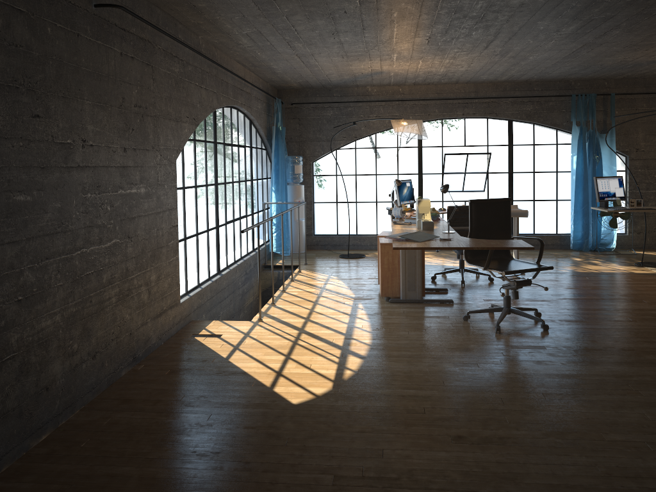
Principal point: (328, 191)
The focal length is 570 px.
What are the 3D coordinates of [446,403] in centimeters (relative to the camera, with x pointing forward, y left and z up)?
(311, -65, -117)

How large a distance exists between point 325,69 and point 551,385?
15.7 feet

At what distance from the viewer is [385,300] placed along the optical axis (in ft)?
18.0

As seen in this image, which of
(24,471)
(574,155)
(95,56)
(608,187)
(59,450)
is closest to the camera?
(24,471)

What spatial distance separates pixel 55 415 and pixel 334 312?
261cm

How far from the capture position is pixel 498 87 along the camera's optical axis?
848cm

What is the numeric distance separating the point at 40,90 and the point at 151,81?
1.36m

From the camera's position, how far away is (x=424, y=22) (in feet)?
15.8

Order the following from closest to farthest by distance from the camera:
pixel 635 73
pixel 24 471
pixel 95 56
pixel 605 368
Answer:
pixel 24 471 → pixel 95 56 → pixel 605 368 → pixel 635 73

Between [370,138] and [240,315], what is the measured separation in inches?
1014

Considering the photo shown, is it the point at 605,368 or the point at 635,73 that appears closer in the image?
the point at 605,368

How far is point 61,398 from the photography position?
115 inches

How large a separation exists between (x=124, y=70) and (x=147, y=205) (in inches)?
37.4

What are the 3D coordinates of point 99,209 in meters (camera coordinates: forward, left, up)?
(3.34, 1.35, -0.11)

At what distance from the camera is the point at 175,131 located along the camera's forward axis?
179 inches

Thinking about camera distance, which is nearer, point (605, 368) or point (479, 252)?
point (605, 368)

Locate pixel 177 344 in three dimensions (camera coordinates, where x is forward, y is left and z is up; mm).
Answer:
(4212, 1124, -1147)

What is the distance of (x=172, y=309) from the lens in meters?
4.44

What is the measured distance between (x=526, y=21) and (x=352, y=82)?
11.9 feet

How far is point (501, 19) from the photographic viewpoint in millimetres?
4741

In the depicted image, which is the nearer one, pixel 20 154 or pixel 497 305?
pixel 20 154

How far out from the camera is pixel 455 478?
2.36 m

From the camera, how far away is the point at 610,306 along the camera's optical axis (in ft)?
16.8
